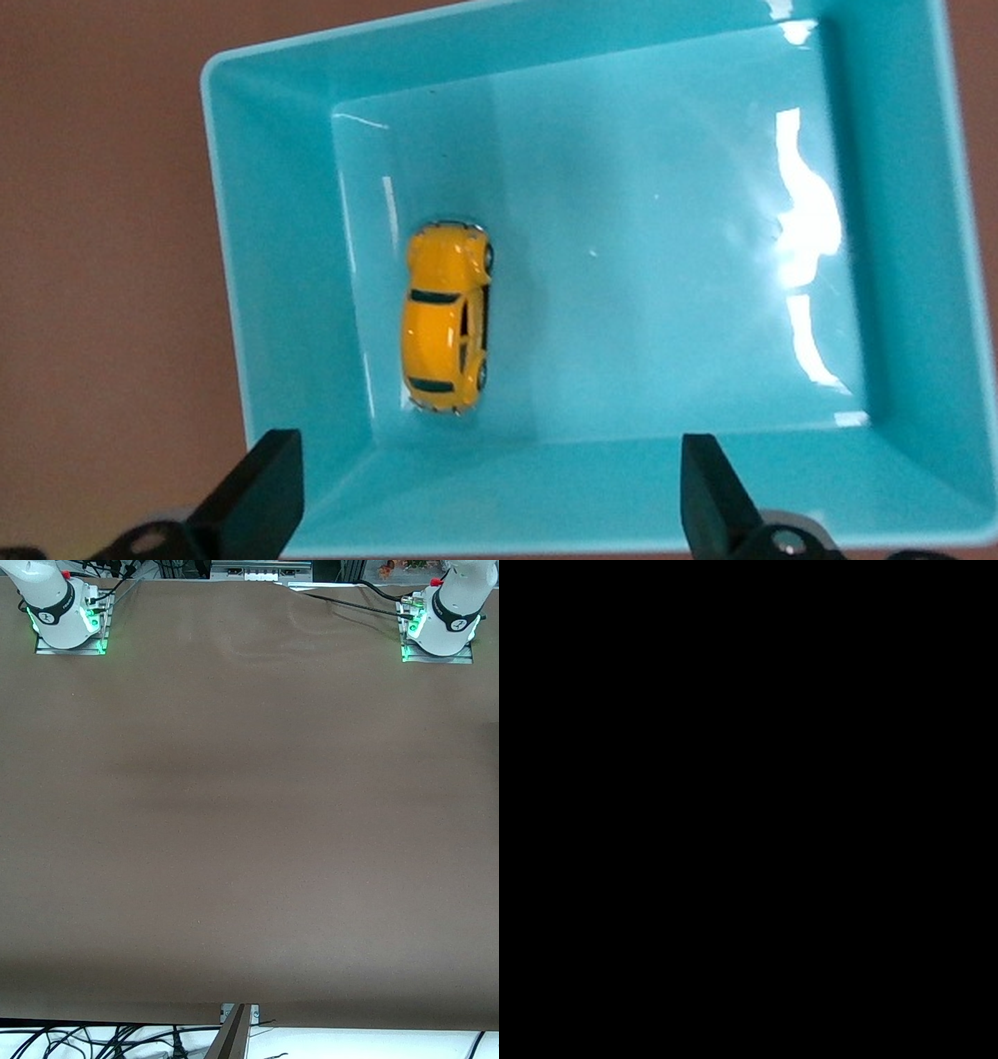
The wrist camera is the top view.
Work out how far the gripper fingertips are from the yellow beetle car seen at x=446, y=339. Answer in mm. roughly 183 millimetres
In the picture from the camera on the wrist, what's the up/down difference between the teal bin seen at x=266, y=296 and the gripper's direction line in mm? 1 millimetre up
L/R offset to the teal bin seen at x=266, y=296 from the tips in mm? 127 millimetres to the left
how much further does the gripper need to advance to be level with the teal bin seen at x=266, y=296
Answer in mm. roughly 161 millimetres
